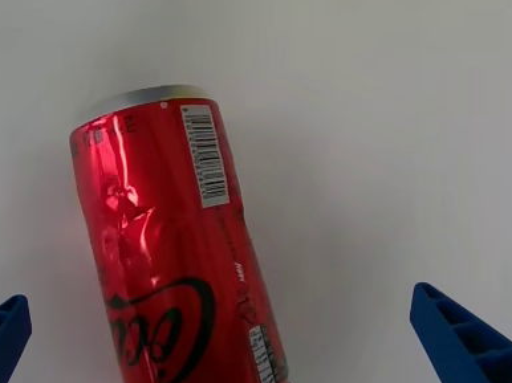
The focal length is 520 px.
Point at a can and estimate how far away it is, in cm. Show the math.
Position in the image: (179, 261)
Edges: (100, 285), (252, 247)
Size in pixels = √((252 − 100)² + (285 − 247)²) = 157 px
True size ≈ 4.8 cm
Distance from the camera = focal length × true size ÷ size in pixels = 520 × 4.8 ÷ 157 = 15.9 cm
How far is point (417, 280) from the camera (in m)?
0.22
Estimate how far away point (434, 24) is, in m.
0.24
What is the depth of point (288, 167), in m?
0.21
